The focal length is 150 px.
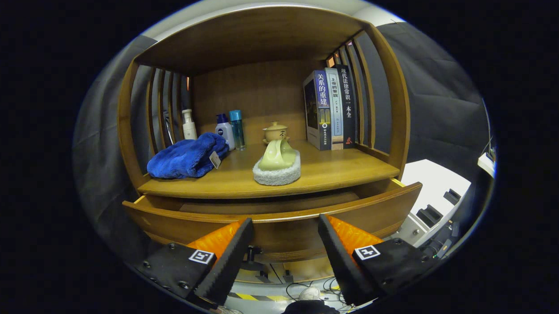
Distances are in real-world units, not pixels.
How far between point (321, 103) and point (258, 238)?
0.357 m

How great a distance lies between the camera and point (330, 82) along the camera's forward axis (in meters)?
0.316

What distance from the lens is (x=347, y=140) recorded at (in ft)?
1.222

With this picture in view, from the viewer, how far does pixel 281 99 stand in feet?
1.697

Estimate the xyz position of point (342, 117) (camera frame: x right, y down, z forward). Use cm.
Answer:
(16.6, -12.2, 34.9)

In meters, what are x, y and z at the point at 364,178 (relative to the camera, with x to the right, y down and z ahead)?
(0.140, 0.039, 0.209)

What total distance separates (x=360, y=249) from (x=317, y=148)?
0.367 m

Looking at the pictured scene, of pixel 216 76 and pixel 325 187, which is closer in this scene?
pixel 325 187

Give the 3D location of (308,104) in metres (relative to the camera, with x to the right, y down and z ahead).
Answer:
(0.095, -0.198, 0.447)

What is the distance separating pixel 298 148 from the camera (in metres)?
0.428

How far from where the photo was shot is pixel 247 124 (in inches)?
21.52

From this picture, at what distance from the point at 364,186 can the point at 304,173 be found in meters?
0.175

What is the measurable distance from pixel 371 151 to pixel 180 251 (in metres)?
0.383

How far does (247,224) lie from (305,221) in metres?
0.057

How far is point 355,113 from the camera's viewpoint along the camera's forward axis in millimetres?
351

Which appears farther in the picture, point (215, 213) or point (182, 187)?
point (215, 213)

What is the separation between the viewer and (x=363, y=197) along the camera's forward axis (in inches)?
12.15

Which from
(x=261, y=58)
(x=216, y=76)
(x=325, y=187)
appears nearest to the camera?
(x=325, y=187)

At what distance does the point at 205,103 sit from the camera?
50.7 cm

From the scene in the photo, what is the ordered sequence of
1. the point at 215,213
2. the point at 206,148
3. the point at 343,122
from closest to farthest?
the point at 206,148, the point at 215,213, the point at 343,122

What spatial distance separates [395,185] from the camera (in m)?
0.194

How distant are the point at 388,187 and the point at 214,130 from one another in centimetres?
61.1
